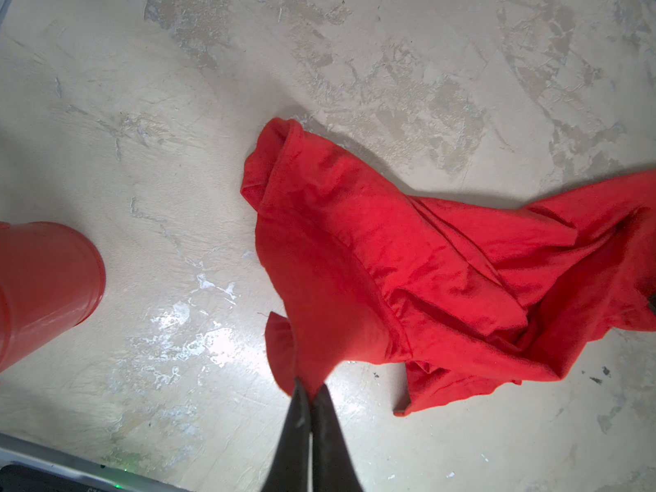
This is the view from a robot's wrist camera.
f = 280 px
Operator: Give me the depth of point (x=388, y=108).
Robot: 283 mm.
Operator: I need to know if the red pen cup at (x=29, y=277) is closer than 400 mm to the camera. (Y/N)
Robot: Y.
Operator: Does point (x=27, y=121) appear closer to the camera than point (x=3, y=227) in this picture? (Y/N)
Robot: N.
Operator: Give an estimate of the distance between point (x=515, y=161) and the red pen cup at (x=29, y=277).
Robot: 448 mm.
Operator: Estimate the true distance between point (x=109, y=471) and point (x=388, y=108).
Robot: 436 mm.
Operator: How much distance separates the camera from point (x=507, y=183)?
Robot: 327 mm.
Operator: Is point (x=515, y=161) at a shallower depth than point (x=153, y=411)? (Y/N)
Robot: N.
